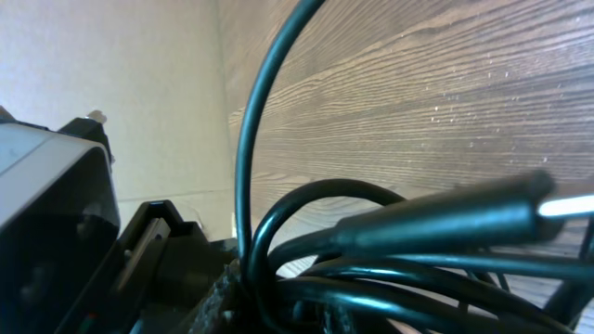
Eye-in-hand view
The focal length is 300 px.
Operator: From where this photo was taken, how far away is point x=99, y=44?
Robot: Depth: 77.4 centimeters.
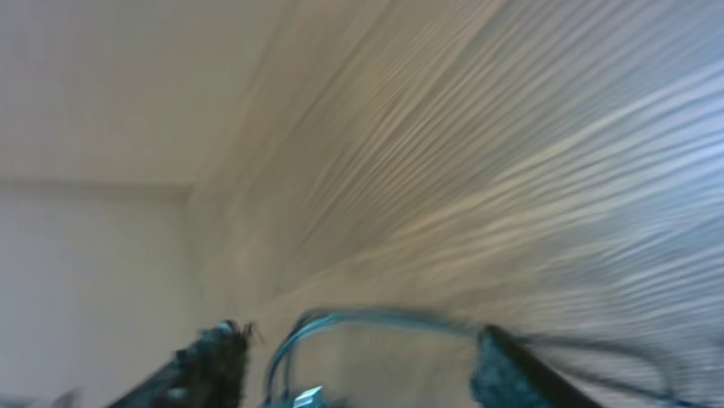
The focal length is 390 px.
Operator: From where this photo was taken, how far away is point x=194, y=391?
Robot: Depth: 6.4 centimeters.
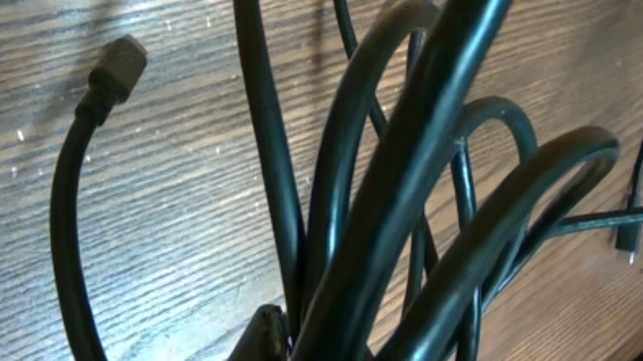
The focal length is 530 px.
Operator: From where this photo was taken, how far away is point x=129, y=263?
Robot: Depth: 17.7 centimeters.
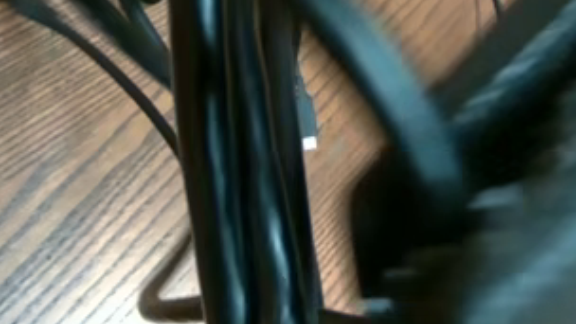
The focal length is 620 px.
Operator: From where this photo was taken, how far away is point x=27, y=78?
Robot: Depth: 25.7 centimeters.
